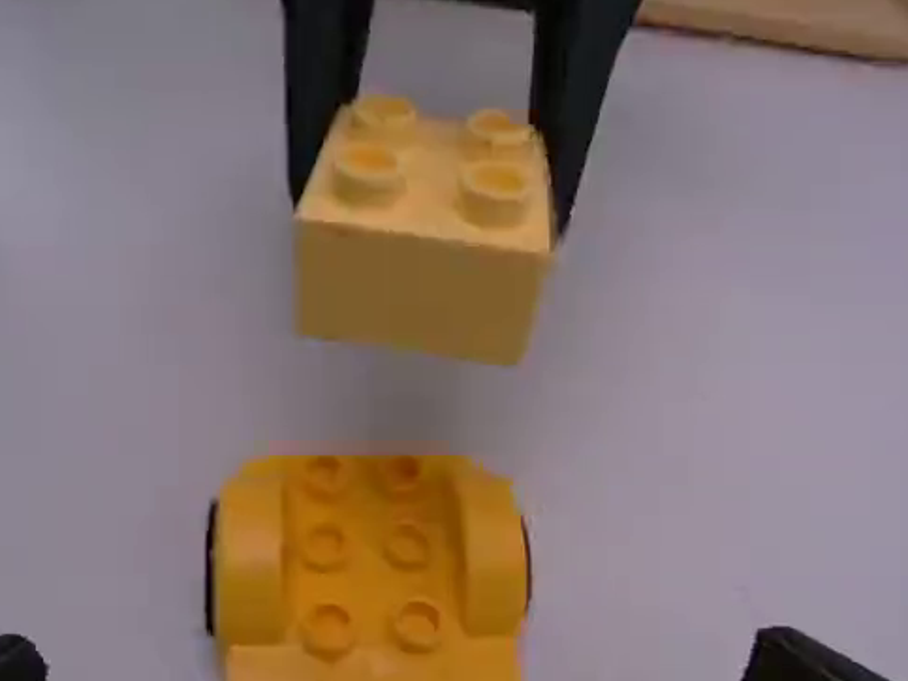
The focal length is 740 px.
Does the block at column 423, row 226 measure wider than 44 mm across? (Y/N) N
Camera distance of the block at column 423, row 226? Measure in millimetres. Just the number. 88
